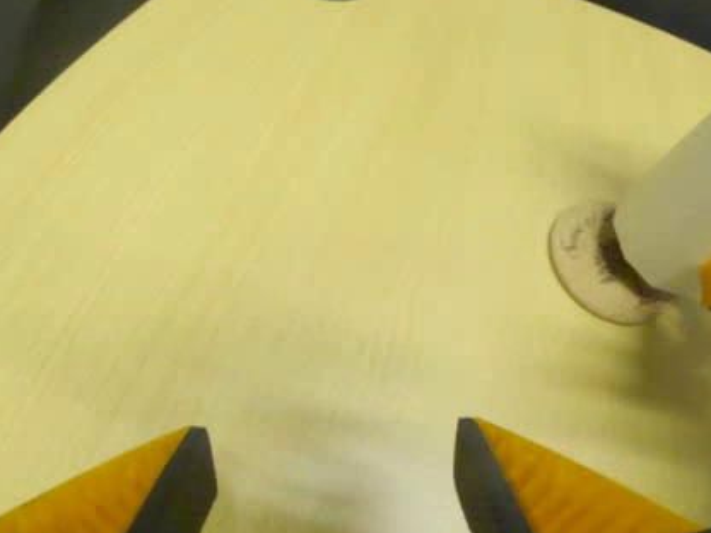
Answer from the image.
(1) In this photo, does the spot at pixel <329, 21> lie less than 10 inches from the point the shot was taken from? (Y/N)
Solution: N
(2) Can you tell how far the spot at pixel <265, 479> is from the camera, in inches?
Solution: 11.0 inches
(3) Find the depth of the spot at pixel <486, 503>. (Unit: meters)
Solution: 0.115 meters
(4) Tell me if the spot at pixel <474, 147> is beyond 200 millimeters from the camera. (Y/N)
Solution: Y
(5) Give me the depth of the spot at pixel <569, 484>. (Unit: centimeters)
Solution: 11.3 centimeters
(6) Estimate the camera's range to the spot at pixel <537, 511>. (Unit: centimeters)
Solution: 10.3 centimeters
